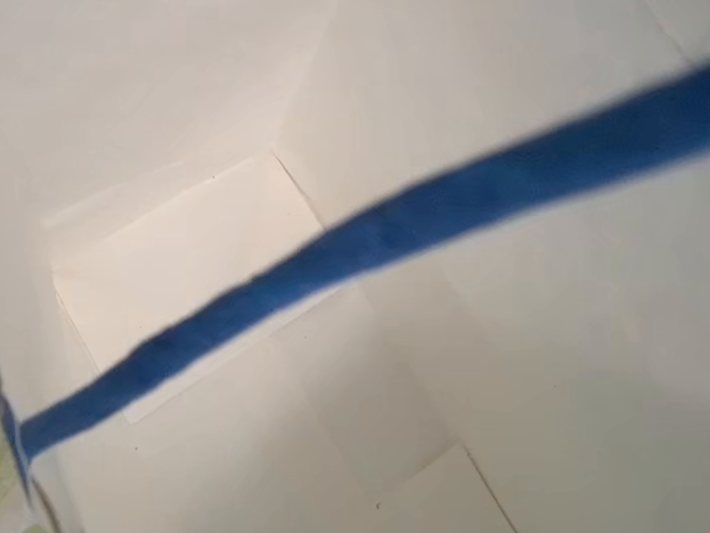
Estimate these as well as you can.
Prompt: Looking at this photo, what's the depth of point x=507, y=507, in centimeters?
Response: 39.2 cm.

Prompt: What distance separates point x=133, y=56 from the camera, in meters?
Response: 0.199 m.

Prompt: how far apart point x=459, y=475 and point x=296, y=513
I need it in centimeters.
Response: 9.0 cm.

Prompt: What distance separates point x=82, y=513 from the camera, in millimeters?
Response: 81 mm.

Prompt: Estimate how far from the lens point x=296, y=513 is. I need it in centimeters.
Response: 35.8 cm.

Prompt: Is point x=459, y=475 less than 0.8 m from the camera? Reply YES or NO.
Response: YES.

